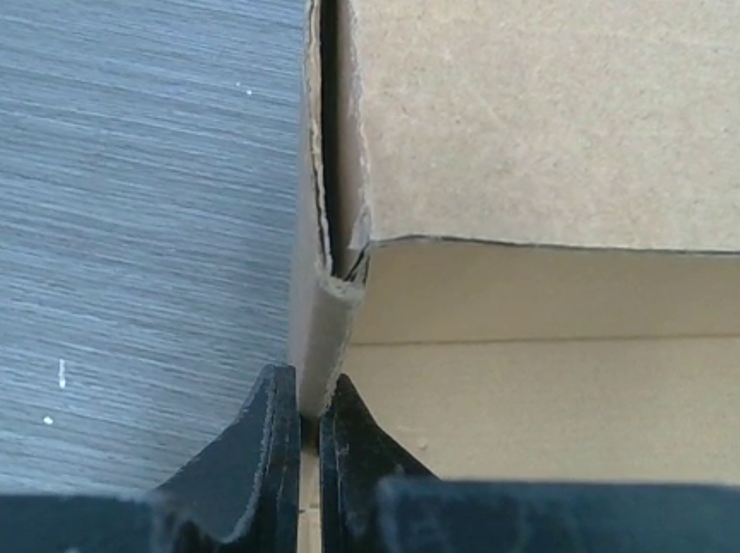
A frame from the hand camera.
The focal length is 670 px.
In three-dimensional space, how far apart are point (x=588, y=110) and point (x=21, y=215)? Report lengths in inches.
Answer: About 8.6 in
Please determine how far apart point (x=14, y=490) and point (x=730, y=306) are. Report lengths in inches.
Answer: About 10.6 in
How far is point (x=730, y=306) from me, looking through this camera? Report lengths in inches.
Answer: About 10.3 in
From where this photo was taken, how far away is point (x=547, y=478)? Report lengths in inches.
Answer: About 9.9 in
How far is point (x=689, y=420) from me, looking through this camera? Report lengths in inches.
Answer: About 10.4 in
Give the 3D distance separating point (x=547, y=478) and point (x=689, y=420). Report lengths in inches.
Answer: About 2.4 in
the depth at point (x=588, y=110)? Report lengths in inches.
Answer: About 5.7 in
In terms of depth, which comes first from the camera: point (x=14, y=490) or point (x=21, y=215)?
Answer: Point (x=14, y=490)
